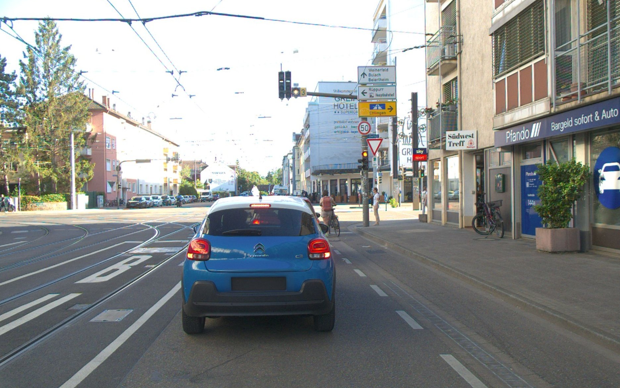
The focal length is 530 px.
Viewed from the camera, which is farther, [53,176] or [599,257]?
[53,176]

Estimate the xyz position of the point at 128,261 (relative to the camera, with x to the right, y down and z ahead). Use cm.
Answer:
(-413, 146, 1218)

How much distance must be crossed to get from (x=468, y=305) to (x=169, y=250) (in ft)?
30.4

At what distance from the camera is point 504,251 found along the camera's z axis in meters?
11.9

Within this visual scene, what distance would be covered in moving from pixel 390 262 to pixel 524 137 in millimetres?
4713

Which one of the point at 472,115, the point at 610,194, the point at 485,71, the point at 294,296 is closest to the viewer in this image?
the point at 294,296

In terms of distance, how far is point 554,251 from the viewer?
11.3m

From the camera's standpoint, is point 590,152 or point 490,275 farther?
point 590,152

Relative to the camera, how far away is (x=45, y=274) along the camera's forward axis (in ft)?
34.0

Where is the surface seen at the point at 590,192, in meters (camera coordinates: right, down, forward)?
(6.04, -0.03, 11.40)

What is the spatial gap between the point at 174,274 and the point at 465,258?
5.98 m

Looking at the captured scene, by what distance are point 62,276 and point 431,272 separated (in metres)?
7.16

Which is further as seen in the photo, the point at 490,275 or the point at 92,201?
the point at 92,201

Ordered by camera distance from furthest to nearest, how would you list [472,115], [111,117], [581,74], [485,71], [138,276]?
[111,117], [472,115], [485,71], [581,74], [138,276]

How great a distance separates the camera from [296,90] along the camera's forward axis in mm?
23033

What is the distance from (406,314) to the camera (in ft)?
22.6

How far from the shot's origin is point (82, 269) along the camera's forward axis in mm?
11238

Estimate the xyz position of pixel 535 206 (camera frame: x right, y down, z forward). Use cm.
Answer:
(507, 27, 1191)

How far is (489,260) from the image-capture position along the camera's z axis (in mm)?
10647

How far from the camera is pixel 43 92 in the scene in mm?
60606

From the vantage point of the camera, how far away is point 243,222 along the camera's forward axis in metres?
6.78

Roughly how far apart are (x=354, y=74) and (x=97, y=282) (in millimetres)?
16130

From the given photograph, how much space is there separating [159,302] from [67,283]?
270 cm
